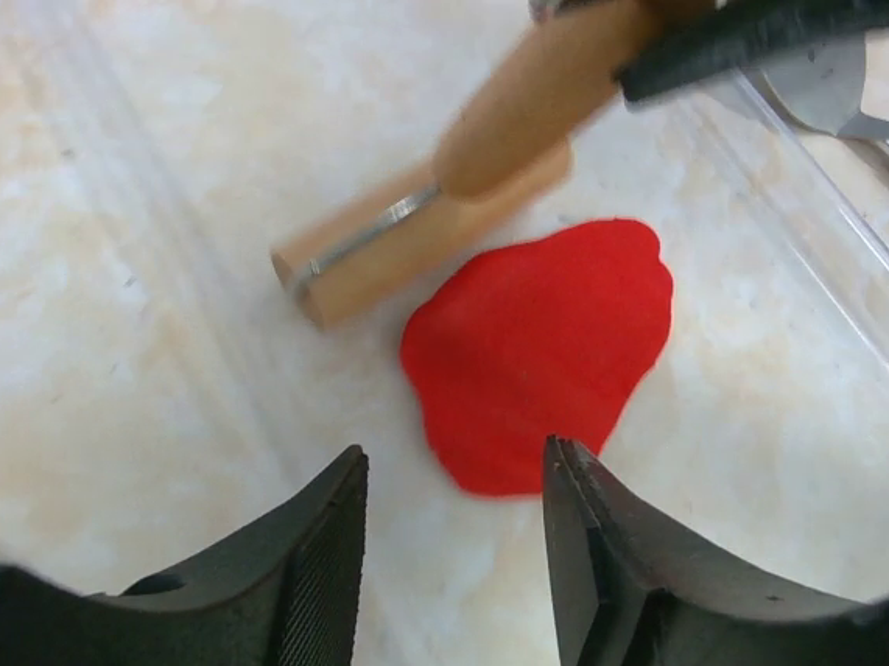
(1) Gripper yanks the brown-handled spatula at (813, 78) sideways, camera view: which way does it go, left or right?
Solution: left
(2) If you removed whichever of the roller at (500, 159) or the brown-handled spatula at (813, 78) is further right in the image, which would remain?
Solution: the roller
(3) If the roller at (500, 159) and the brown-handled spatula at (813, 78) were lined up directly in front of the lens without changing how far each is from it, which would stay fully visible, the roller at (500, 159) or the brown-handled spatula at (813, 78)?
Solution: the roller
